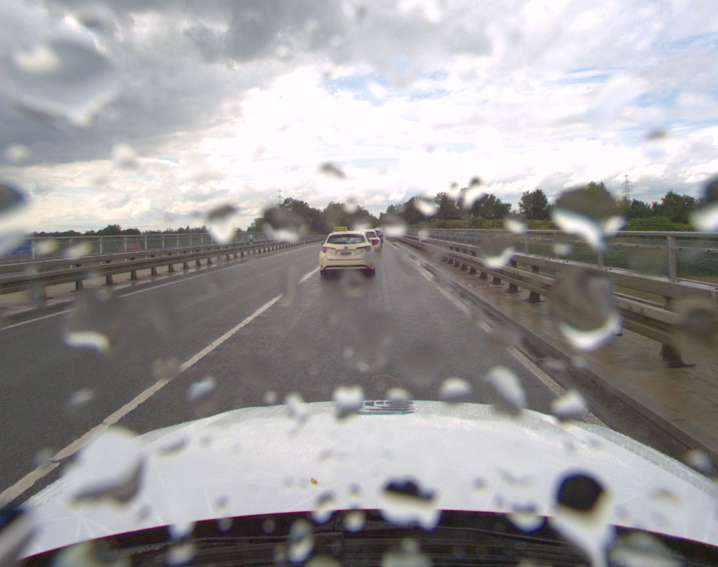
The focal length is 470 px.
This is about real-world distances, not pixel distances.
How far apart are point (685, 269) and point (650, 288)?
1514 millimetres

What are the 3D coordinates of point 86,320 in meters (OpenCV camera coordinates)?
(-4.67, 0.59, 8.41)

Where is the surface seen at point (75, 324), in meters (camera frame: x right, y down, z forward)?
(-4.66, 0.63, 8.06)

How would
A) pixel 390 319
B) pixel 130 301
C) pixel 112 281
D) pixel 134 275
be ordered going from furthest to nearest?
pixel 134 275 > pixel 112 281 > pixel 130 301 > pixel 390 319

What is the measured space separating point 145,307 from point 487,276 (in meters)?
8.30

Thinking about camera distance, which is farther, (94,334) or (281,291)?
(281,291)

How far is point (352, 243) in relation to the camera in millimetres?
14309

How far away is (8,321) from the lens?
844 centimetres

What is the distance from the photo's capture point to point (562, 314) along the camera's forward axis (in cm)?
723

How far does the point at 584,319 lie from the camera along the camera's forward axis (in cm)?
686

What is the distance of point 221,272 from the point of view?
17.8 m

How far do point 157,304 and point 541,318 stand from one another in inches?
292

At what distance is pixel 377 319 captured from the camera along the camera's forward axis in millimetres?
7879

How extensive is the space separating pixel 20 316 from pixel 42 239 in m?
7.52

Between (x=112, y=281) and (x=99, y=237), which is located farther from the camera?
(x=99, y=237)

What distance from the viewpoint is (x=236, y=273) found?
1686 cm

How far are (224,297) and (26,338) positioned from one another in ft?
13.6

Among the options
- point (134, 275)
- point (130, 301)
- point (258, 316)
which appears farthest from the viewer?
point (134, 275)

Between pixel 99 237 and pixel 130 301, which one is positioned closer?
pixel 130 301

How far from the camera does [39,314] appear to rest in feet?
29.5

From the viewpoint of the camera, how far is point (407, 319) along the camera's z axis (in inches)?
311

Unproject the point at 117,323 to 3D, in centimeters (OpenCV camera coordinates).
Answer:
(-407, 63, 826)

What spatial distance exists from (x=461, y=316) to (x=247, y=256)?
1982cm
